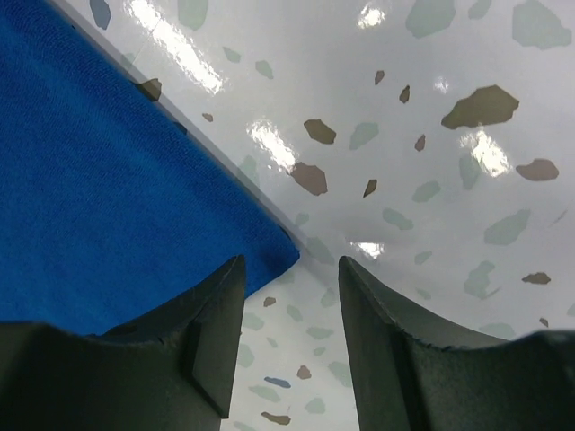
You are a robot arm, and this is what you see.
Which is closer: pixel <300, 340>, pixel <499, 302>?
Pixel <499, 302>.

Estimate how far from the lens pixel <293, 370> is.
Roughly 20.6 cm.

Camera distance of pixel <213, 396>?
Roughly 9.0 cm.

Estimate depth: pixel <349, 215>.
Roughly 15.7 cm.

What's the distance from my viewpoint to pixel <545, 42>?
Roughly 11.5 cm.

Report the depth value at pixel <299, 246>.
Roughly 17.0 cm.

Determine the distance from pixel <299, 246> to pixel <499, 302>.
Roughly 9.4 cm.

